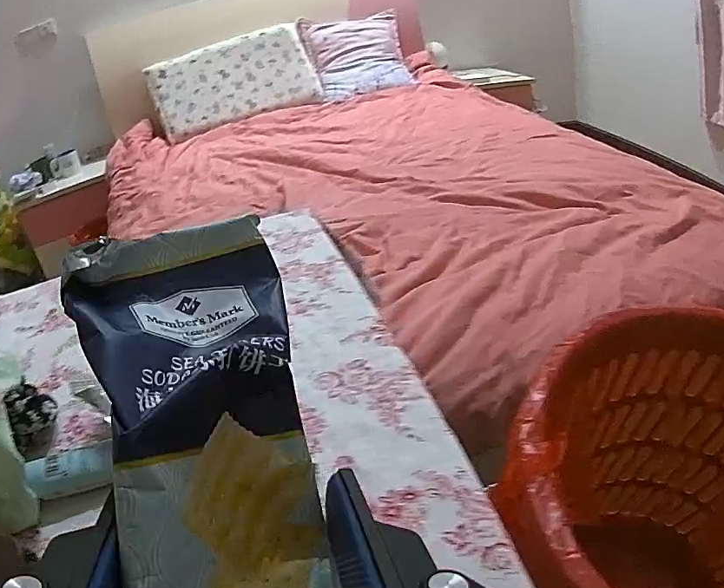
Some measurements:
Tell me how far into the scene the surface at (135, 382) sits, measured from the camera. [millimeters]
97 mm
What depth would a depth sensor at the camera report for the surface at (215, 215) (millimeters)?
1274 mm
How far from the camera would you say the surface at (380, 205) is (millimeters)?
1211 mm
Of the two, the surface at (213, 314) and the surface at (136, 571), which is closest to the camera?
the surface at (136, 571)
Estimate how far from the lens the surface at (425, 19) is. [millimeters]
2475 mm
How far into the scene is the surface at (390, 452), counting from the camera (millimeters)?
269 mm
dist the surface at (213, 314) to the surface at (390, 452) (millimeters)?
184 mm
